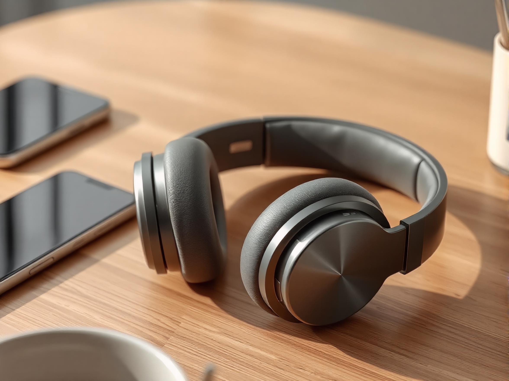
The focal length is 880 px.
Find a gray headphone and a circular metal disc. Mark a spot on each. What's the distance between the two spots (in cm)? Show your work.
Gray headphone: at (302, 223), depth ≈ 48.1 cm
Circular metal disc: at (148, 213), depth ≈ 51.6 cm
Offset across the image ≈ 8.8 cm
Depth offset = 51.6 − 48.1 = 3.5 cm
Distance = √(offset across the image² + depth offset²) = √(8.8² + 3.5²) = 9.5 cm
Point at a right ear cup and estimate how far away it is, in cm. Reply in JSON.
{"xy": [195, 209], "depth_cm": 50.6}
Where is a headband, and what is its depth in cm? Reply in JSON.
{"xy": [342, 157], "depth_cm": 63.4}
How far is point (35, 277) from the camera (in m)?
0.557
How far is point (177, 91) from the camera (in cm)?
78.1
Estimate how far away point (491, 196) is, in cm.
63.6
